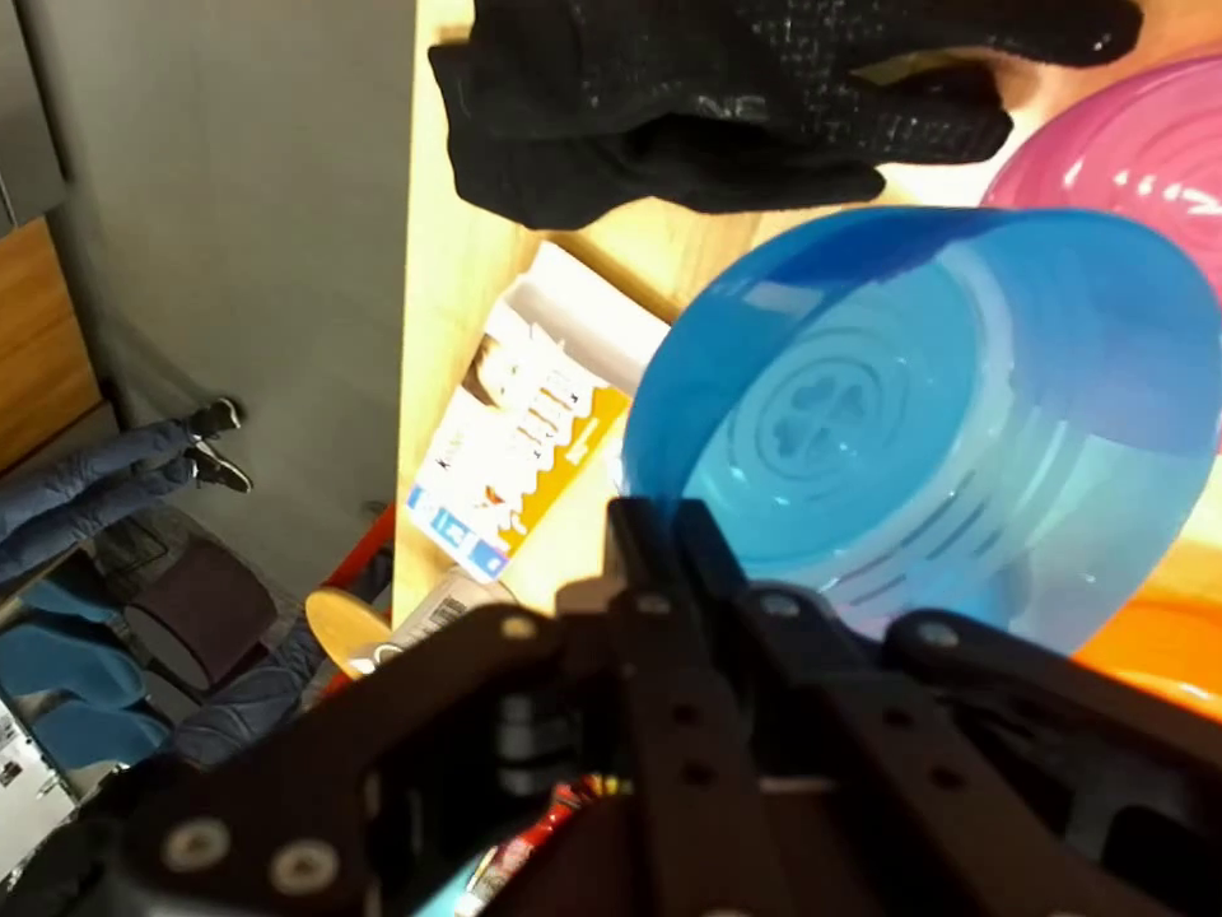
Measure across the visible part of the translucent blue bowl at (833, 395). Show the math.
Actual size ≈ 11.6 cm
Opposite edges: (636, 393), (1218, 445)
Size in pixels = sqrt((1218 - 636)^2 + (445 - 393)^2) = 584 px
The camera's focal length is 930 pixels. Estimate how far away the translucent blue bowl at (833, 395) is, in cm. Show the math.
Depth = focal length * actual size / size in pixels = 930 * 11.6 / 584 = 18.5 cm
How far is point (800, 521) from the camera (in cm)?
20.7
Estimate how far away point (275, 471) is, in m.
3.355
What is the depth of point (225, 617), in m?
4.399
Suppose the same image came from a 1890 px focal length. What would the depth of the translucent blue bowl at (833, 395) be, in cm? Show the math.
Depth = focal length * actual size / size in pixels = 1890 * 11.6 / 584 = 37.5 cm
